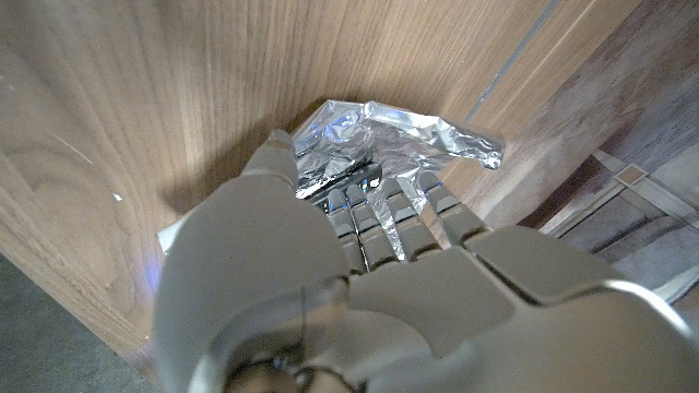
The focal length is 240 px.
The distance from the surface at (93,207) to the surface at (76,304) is 12.5cm.
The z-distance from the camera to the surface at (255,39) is 14.3cm.
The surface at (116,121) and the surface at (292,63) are 10.7cm apart.
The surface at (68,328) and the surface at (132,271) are 90.7cm apart.
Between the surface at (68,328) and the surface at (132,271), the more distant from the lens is the surface at (68,328).
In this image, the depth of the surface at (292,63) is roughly 16.5cm.
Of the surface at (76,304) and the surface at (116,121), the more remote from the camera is the surface at (76,304).
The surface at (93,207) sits 16.6cm from the camera.
